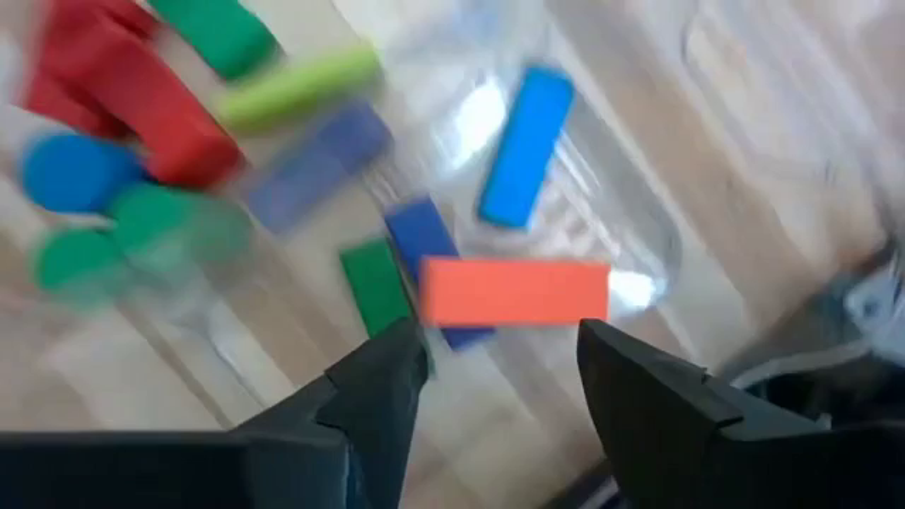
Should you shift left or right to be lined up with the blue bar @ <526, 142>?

To reach the blue bar @ <526, 142>, the hand has to go right.

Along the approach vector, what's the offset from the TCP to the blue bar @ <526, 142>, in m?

The remaining forward travel before the fingers are even with the blue bar @ <526, 142> is 0.134 m.

